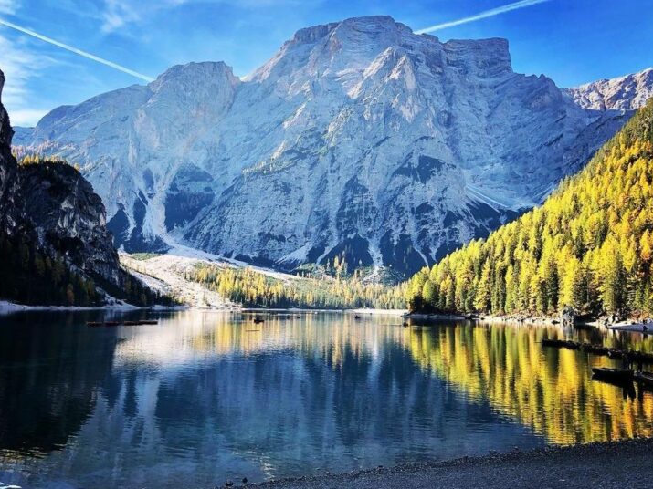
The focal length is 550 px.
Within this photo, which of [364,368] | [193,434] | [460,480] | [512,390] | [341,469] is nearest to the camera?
[460,480]

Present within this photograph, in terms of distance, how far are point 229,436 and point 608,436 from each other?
27004 mm

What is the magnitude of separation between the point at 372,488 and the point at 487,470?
721cm

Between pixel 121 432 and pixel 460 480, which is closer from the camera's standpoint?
pixel 460 480

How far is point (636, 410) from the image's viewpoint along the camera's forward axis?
1888 inches

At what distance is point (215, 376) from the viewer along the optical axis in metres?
67.0

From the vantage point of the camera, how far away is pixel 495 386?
60195 millimetres

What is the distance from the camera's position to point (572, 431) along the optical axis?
133 ft

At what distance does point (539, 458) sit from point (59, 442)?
3081 cm

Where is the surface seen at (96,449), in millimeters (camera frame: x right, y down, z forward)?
(-15074, 13450, 35797)

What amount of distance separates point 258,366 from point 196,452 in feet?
136

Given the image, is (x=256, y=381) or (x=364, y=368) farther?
(x=364, y=368)

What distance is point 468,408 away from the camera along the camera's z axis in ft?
161

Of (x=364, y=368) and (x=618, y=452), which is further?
(x=364, y=368)

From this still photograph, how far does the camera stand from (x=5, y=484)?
27.4 m

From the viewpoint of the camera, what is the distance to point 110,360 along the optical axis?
258ft

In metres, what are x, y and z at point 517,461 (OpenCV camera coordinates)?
(11.09, 12.63, 32.05)

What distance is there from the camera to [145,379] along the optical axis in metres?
63.8

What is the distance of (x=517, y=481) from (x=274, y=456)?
15354mm

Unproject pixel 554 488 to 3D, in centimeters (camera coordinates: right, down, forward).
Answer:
(1048, 1123, 2533)

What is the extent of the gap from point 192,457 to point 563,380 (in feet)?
149

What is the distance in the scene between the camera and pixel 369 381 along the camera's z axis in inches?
2591

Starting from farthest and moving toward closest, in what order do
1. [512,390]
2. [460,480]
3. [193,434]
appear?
[512,390] > [193,434] > [460,480]
